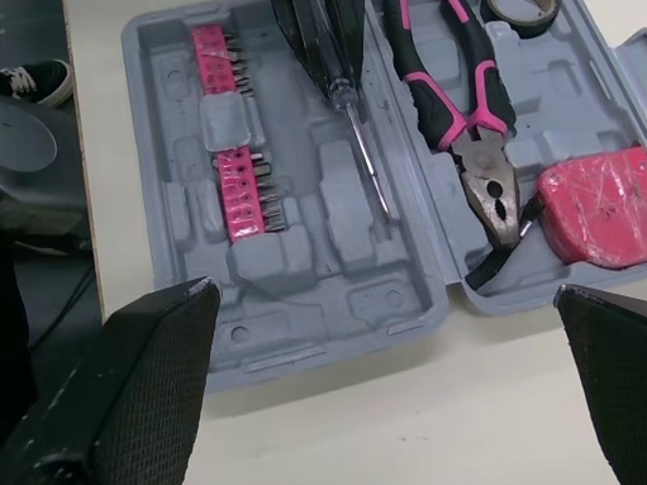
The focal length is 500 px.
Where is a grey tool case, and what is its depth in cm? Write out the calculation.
Position in the image: (346, 284)
Edge pixels: (146, 208), (646, 121)
Span in the image = sqrt((646 - 146)**2 + (208 - 121)**2) = 508 px
Real span ~ 24.0 cm
Depth = focal length * real span / span in the image = 500 * 24.0 / 508 = 23.6 cm
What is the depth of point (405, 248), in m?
0.22
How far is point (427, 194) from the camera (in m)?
0.23
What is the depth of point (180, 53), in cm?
25.8
